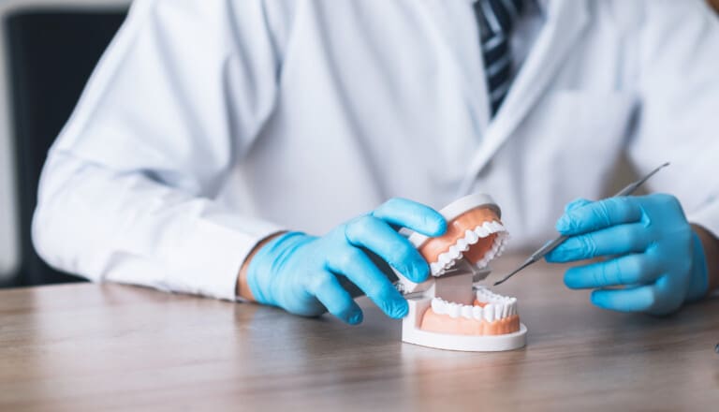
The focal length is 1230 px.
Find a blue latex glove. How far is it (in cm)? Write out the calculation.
Location: (348, 257)
Edge pixels: (251, 290), (444, 232)
Span in the image = sqrt((444 - 251)^2 + (290 - 232)^2) = 202 px
True span ≈ 15.5 cm
Distance from the camera = focal length * true span / span in the image = 1230 * 15.5 / 202 = 94.4 cm
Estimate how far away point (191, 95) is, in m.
1.276
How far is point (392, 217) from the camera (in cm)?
93.0
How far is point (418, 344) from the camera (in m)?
0.909
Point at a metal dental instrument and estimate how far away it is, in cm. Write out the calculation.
Location: (562, 239)
Edge pixels: (494, 284), (668, 164)
Span in the image = sqrt((668 - 494)^2 + (284 - 164)^2) = 211 px
True span ≈ 17.1 cm
Distance from the camera = focal length * true span / span in the image = 1230 * 17.1 / 211 = 99.7 cm
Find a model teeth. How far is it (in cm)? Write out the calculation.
Location: (477, 311)
Edge pixels: (432, 308), (516, 308)
Span in the image = 516 - 432 = 84 px
True span ≈ 6.2 cm
Distance from the camera = focal length * true span / span in the image = 1230 * 6.2 / 84 = 90.8 cm
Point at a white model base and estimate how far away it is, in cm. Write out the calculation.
Location: (456, 339)
Edge pixels: (402, 324), (522, 346)
Span in the image = sqrt((522 - 402)^2 + (346 - 324)^2) = 122 px
True span ≈ 9.0 cm
Distance from the camera = focal length * true span / span in the image = 1230 * 9.0 / 122 = 90.7 cm
